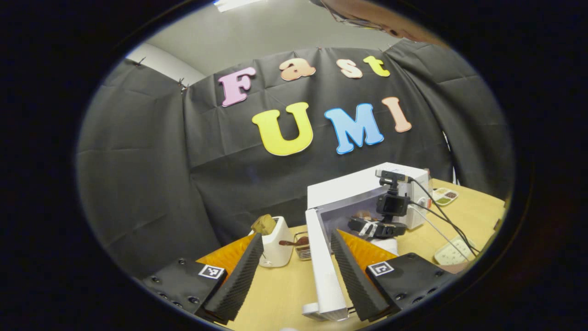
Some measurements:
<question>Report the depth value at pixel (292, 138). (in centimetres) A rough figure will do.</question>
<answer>84</answer>
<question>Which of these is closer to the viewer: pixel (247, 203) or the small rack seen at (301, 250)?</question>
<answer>small rack seen at (301, 250)</answer>
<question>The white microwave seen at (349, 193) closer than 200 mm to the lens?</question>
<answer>No.</answer>
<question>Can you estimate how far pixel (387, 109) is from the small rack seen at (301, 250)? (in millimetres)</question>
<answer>1120</answer>
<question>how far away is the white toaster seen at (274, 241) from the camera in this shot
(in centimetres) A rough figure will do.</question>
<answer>45</answer>
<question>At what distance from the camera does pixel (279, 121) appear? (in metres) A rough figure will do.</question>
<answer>0.85</answer>
